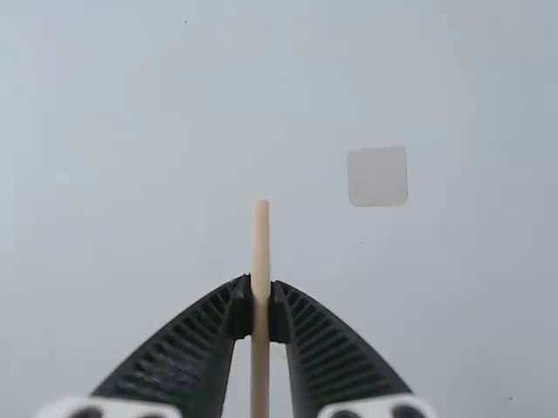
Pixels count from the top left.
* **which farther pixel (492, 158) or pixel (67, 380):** Pixel (67, 380)
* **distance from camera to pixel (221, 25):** 16 in
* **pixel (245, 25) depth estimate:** 16 in
